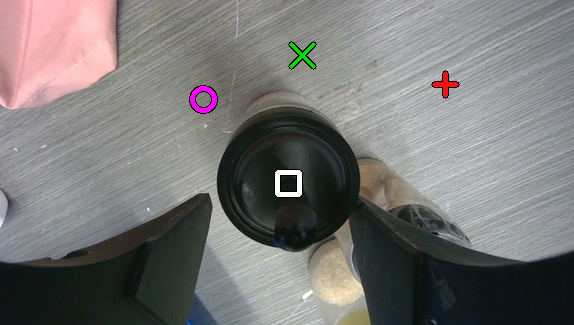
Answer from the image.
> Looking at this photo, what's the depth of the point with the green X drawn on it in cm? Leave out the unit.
21.1
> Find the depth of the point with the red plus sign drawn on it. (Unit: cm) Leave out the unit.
22.1
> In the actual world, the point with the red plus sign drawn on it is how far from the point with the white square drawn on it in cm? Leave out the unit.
17.2
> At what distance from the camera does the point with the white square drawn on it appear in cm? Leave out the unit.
11.9
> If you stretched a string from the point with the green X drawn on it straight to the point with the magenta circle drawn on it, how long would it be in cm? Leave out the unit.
8.0
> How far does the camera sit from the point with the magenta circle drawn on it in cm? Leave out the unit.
21.8
